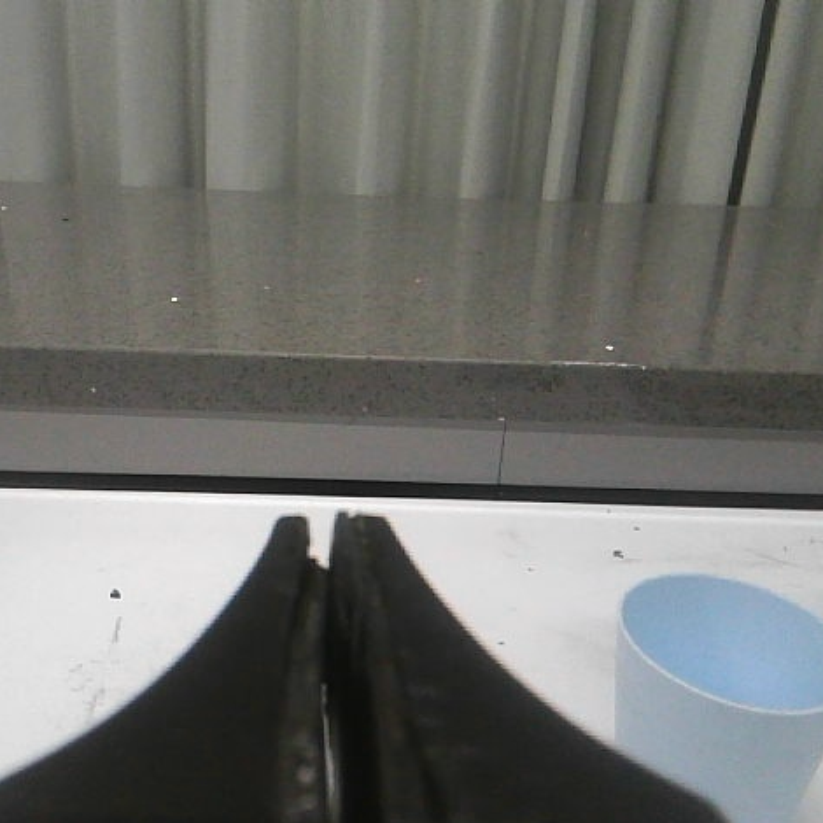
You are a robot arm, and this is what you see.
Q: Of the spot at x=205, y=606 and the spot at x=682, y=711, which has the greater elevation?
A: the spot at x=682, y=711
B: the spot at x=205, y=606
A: A
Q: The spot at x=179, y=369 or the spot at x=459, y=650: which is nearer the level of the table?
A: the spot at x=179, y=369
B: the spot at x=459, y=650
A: A
